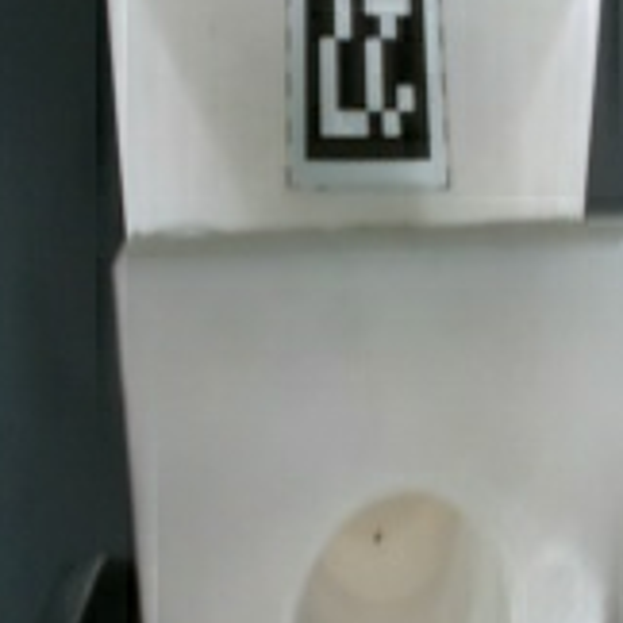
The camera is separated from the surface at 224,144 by ten centimetres.
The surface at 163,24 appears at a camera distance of ten centimetres.
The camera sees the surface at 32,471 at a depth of thirteen centimetres.
